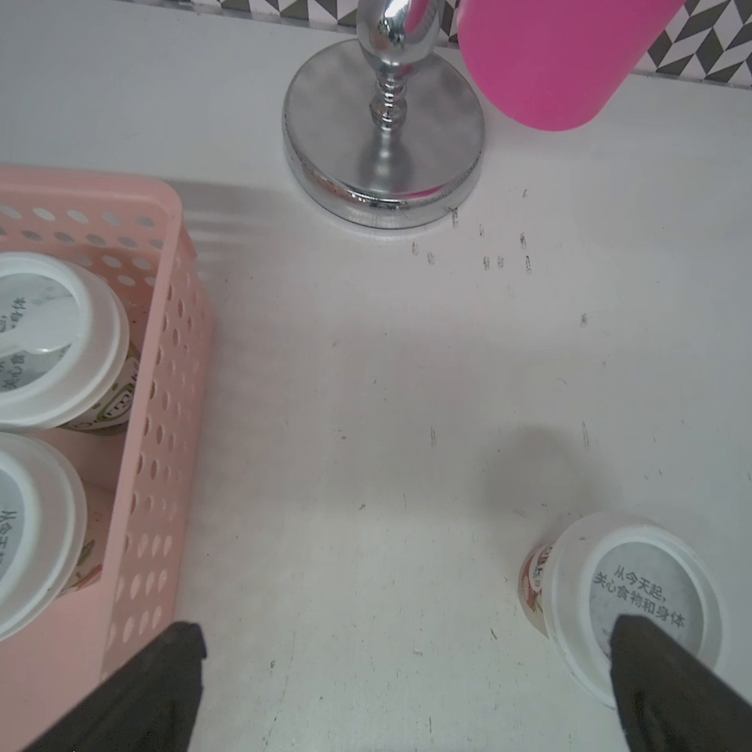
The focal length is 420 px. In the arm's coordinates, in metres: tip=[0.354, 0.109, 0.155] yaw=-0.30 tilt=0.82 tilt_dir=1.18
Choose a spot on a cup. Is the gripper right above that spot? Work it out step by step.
Cup: pixel (633, 586)
Spot straight below the gripper: (360, 589)
Gap right in the picture: about 0.112 m
Gap up in the picture: about 0.005 m
Picture right, in the arm's axes = (cos(yaw), sin(yaw)) = (cos(-0.30), sin(-0.30)) = (0.955, -0.296)
Picture up, in the arm's axes = (-sin(yaw), cos(yaw)) = (0.296, 0.955)
Move = gap right * picture right + gap up * picture up = 0.112 * (0.955, -0.296) + 0.005 * (0.296, 0.955) = (0.108, -0.028) m
New position = tip + move = (0.354, 0.109) + (0.108, -0.028) = (0.462, 0.081) m
Distance to move = sqrt(0.108^2 + (-0.028)^2) = 0.112 m
Lined up (within 0.02 m)? 0.112 >= 0.02, so no
